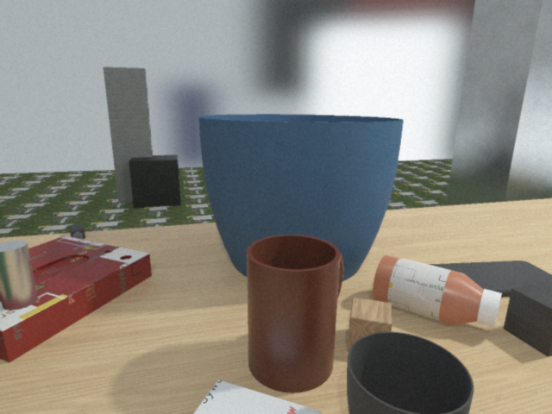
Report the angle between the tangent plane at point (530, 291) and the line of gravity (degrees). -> 89
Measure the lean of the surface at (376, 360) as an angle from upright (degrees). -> 5
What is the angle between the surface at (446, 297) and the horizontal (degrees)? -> 66
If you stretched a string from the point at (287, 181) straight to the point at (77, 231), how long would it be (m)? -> 0.355
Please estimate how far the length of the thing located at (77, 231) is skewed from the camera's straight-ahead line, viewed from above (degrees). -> 30
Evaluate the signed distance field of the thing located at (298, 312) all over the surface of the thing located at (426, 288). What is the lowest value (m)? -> 0.046
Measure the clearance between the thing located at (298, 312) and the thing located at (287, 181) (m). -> 0.042
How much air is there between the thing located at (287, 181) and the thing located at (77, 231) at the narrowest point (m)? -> 0.204
